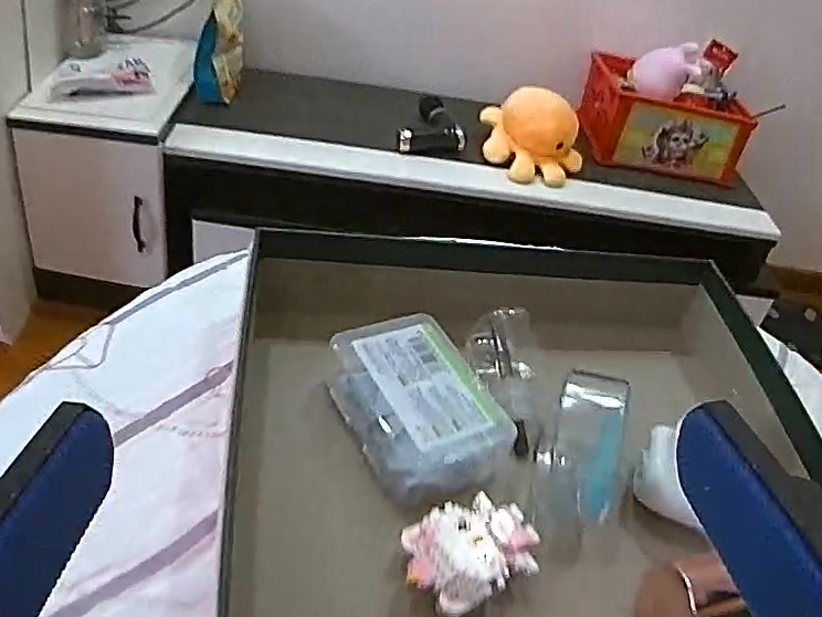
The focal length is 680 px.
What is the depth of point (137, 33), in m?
1.356
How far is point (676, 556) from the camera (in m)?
0.274
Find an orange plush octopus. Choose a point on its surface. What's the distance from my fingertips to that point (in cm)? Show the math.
Where the fingertips would meet: pixel (388, 388), depth ≈ 13.1 cm
Orange plush octopus: pixel (537, 124), depth ≈ 116.8 cm
Forward = object depth - fingertip depth = 116.8 - 13.1 = 103.7 cm
Right of the fingertips ≈ 25.9 cm
Down from the fingertips ≈ -18.6 cm
Total distance = √(forward² + right² + down²) = √(103.7² + 25.9² + (-18.6)²) = 108.5 cm
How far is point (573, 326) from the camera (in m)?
0.398
